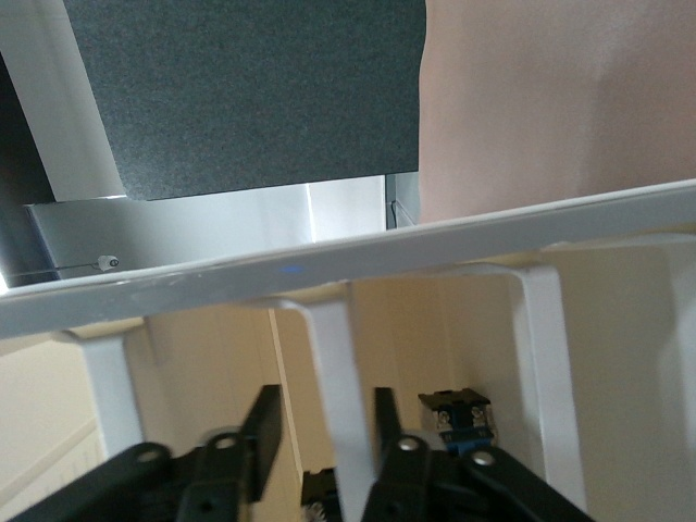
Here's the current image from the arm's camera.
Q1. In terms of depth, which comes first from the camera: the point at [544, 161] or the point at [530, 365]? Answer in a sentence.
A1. The point at [544, 161] and the point at [530, 365] differ in depth, and the closer of them is the point at [530, 365].

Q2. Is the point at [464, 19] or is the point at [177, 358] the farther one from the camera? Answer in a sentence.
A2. Between the point at [464, 19] and the point at [177, 358], the object deeper in the scene is the point at [464, 19].

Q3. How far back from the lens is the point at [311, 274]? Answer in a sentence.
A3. The distance between the lens and the point at [311, 274] is 11.6 centimeters.

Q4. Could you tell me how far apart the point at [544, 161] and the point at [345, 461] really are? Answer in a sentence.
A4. The direct distance between the point at [544, 161] and the point at [345, 461] works out to 24.5 centimeters.

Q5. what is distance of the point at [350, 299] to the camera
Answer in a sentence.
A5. Along the camera's viewing axis, the point at [350, 299] is 12.5 centimeters out.

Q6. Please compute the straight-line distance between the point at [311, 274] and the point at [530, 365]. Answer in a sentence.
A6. Measured point to point, the point at [311, 274] and the point at [530, 365] are 7.9 centimeters apart.

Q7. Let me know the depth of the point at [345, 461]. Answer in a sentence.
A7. From the lens, the point at [345, 461] is about 12.9 centimeters away.

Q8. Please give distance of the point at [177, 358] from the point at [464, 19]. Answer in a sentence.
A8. The estimated distance from the point at [464, 19] to the point at [177, 358] is 38.3 centimeters.

